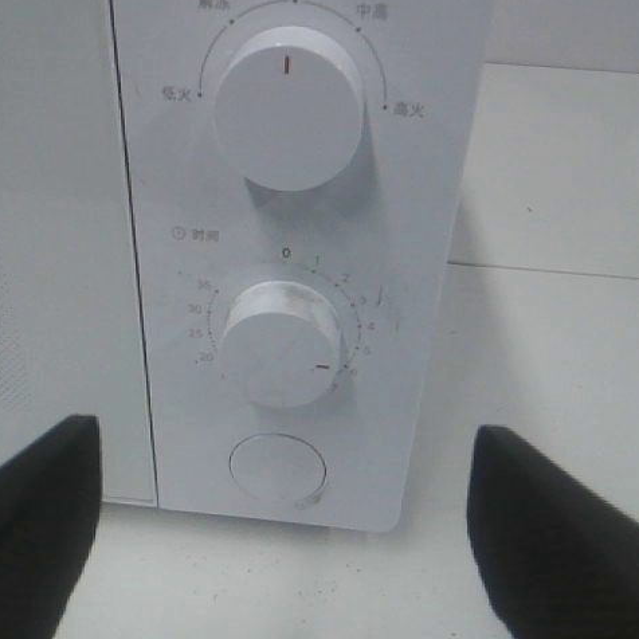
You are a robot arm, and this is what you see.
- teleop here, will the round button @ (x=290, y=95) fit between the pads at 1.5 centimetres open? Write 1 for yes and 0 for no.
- 0
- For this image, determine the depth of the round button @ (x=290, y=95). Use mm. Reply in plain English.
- In camera coordinates, the round button @ (x=290, y=95) has a depth of 156 millimetres.
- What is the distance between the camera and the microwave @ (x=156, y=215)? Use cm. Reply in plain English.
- The microwave @ (x=156, y=215) is at a depth of 19.3 centimetres.
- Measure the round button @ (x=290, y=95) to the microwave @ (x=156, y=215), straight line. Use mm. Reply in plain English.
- Taking depth into account, the round button @ (x=290, y=95) and the microwave @ (x=156, y=215) are 58 millimetres apart.
